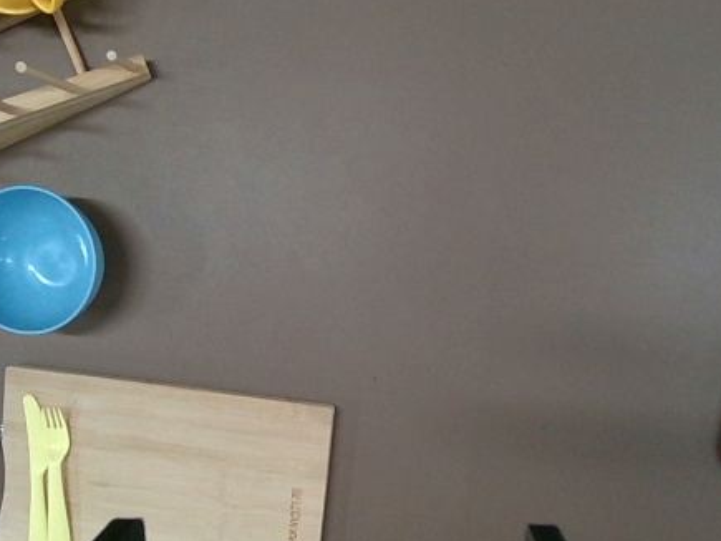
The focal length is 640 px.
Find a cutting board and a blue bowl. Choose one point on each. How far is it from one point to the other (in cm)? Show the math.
Cutting board: pixel (222, 472), depth ≈ 62.6 cm
Blue bowl: pixel (30, 251), depth ≈ 62.1 cm
Offset in the image plane ≈ 28.4 cm
Depth offset = 62.6 - 62.1 = 0.5 cm
Total distance = √(offset in the image plane² + depth offset²) = √(28.4² + 0.5²) = 28.4 cm
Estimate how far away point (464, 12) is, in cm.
58.9
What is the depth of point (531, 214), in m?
0.600
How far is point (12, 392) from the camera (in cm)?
63.6
